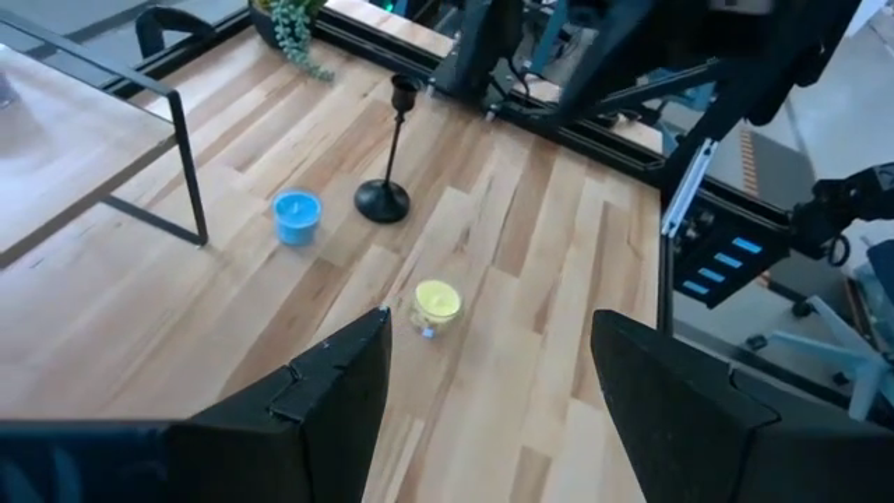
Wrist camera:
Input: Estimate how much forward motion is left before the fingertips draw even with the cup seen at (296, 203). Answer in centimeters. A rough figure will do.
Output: Approx. 39 cm.
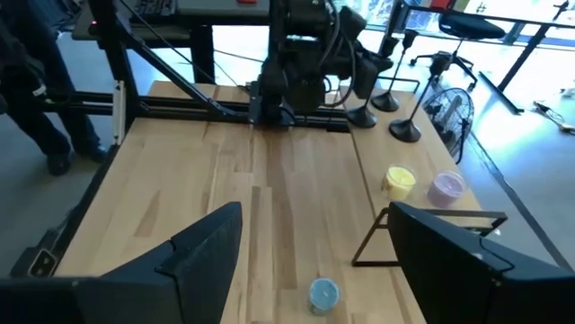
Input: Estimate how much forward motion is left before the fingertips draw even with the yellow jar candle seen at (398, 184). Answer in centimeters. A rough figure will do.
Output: Approx. 33 cm.
